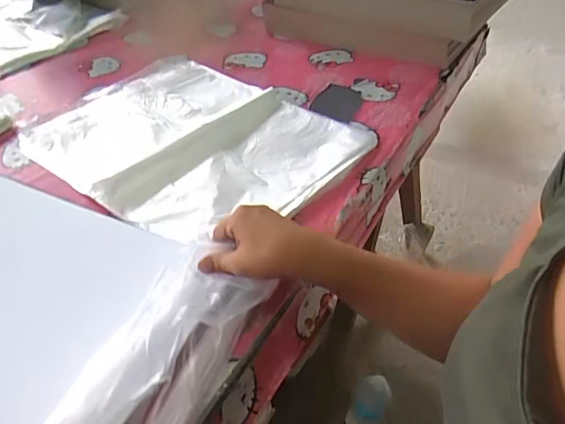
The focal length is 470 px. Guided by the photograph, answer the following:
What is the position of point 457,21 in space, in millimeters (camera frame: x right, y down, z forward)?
(273, -299, 728)

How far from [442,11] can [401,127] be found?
0.209m

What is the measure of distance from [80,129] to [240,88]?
0.850ft

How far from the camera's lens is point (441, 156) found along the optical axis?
2043mm

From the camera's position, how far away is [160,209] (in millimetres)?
541

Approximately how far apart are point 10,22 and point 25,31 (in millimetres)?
69

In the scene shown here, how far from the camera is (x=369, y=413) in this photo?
1.045 m

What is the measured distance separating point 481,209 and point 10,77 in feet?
5.290

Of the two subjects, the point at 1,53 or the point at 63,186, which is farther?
the point at 1,53

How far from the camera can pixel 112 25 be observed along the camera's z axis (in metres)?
1.003

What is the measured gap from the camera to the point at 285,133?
66.0 cm

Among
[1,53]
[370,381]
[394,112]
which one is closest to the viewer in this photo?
[394,112]

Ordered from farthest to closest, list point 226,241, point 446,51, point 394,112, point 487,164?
point 487,164
point 446,51
point 394,112
point 226,241

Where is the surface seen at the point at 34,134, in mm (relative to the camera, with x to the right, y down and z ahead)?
(-362, -113, 680)

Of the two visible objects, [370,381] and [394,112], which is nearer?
[394,112]

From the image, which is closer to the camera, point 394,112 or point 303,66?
point 394,112

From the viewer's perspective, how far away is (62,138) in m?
0.672

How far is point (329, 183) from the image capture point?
567 millimetres

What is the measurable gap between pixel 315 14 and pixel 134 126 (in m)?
0.420

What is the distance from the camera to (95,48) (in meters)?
0.906

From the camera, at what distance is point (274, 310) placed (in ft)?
1.459

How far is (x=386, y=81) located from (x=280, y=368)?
50.9 centimetres

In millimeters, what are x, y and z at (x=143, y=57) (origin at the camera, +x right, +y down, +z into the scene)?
(-264, -293, 885)
